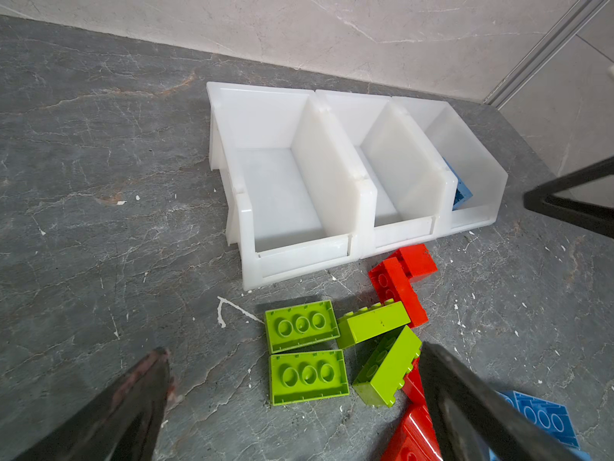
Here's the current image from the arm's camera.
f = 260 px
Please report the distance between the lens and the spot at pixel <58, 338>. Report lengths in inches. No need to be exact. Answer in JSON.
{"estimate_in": 7}
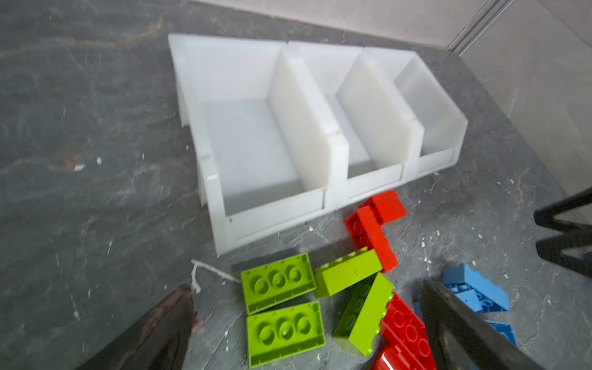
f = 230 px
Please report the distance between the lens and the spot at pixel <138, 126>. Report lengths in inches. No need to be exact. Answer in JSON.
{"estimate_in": 10}
